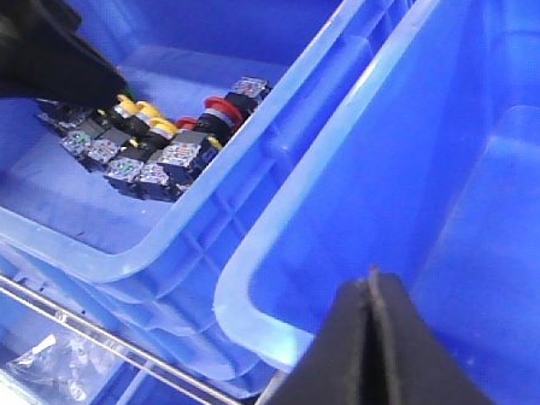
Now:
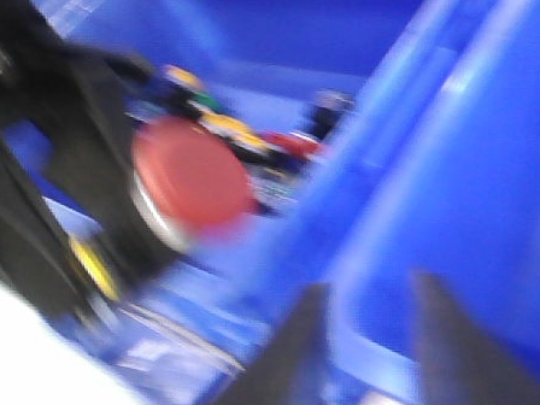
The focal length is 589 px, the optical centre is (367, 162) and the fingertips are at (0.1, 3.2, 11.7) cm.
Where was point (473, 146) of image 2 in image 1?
[385, 135]
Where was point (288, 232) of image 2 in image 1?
[191, 213]
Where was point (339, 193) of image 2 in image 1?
[249, 176]
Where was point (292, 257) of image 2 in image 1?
[193, 237]
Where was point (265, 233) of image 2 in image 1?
[166, 213]
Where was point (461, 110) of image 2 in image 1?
[374, 99]
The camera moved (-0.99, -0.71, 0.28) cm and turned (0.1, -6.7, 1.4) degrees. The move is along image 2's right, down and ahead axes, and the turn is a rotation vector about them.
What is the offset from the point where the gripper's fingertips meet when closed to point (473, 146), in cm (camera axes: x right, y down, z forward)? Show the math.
Same point in image 1: (385, 135)
Lens distortion: small
With the camera's turn undone = (385, 135) rotated by (-0.1, 6.7, -1.4) degrees = (454, 134)
Disparity in x = 454 - 473 = -19 px
Pixels from centre = 454 - 367 = 87 px
Depth = (focal length · move right - pixels from centre · move ahead) / disparity = (589 · (-0.99) - 87 · 0.28) / (-19) = (-583.11 - 24.36) / (-19) = -607.47 / (-19) = 32.0 cm
Right of the camera = (x - centre x) · depth / focal length = (473 - 367) · 32.0 / 589 = 5.8 cm
Down from the camera = (y - centre y) · depth / focal length = (146 - 162) · 32.0 / 589 = -0.9 cm
From the fingertips = (right, down, depth) - fingertips = (5.8, -0.9, 32.0) - (0.1, 3.2, 11.7) = (5.7, -4.1, 20.3) cm
Between the fingers? no
